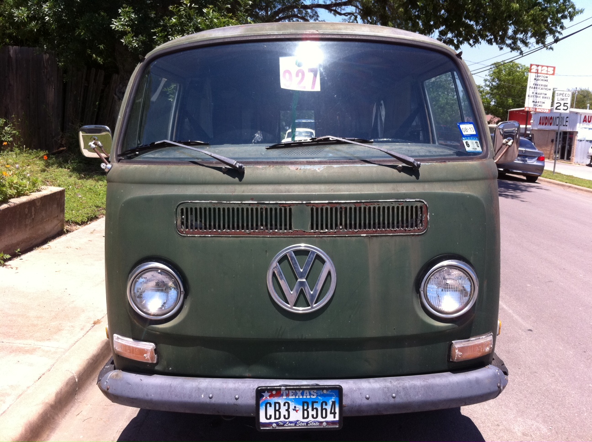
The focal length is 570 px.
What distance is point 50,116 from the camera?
41.3 ft

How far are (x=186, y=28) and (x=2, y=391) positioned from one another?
810 cm

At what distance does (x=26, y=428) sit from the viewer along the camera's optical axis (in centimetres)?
315

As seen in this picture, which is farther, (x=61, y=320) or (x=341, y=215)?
(x=61, y=320)

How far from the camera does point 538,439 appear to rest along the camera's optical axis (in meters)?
3.28

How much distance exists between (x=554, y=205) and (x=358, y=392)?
1232 centimetres

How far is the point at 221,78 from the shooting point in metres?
3.22

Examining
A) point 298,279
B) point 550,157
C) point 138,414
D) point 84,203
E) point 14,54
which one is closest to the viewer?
point 298,279

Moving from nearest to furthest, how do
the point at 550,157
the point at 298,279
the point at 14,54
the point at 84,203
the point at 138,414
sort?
the point at 298,279, the point at 138,414, the point at 84,203, the point at 14,54, the point at 550,157

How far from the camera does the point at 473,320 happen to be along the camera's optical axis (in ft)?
8.79

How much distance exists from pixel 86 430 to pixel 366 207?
2222mm

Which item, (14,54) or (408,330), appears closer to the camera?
(408,330)

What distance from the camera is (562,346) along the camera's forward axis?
4715 millimetres

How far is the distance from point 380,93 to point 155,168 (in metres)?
1.34

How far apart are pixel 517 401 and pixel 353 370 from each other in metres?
1.71

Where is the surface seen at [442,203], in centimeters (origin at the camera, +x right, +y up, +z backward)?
(68, 8, -261)

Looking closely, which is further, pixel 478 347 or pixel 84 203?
pixel 84 203

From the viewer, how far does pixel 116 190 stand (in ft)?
8.98

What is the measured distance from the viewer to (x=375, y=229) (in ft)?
8.41

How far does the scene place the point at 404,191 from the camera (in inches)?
102

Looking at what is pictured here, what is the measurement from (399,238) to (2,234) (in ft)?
16.4

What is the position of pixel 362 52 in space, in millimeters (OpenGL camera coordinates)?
(367, 937, -3148)

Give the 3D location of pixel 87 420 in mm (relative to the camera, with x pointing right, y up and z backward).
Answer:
(-1295, -1241, -3529)
